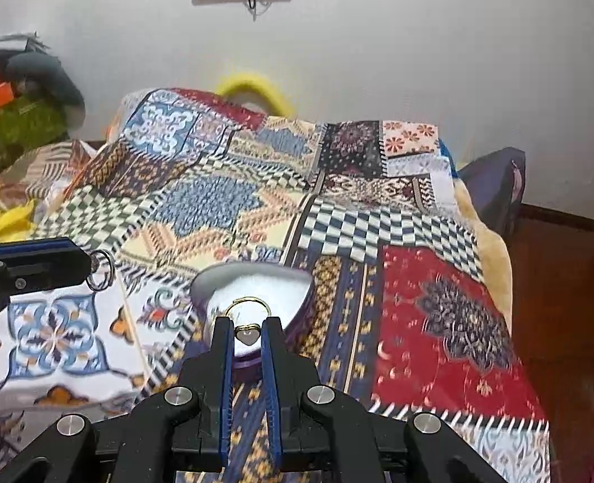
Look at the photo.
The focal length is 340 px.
**Question:** Of the spot at pixel (460, 256) and the spot at pixel (346, 364), which lies nearer to the camera?
**Answer:** The spot at pixel (346, 364)

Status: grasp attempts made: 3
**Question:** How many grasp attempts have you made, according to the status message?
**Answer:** I have made 3 grasp attempts.

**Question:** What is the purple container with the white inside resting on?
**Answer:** The purple container is resting on the patchwork-patterned cloth.

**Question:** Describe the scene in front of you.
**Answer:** My black gripper is holding a small gold-coloured ring above a purple container with a white inside. The container sits on a surface covered with a colourful patchwork-patterned cloth. Behind it are a pale wall, a curved yellow object and some assorted items at the left, with a dark reddish-brown floor at the right.

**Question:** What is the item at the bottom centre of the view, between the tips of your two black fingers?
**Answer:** It is a gold-coloured ring with a small heart on it.

